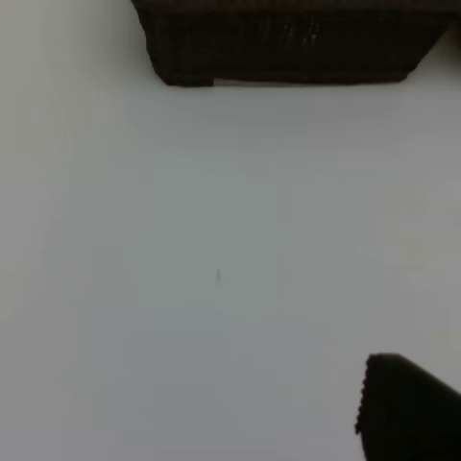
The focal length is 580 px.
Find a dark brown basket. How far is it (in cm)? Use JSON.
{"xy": [344, 42], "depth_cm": 48.7}
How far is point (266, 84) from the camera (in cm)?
54.1
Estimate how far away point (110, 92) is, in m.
0.534
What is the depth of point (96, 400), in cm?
36.5
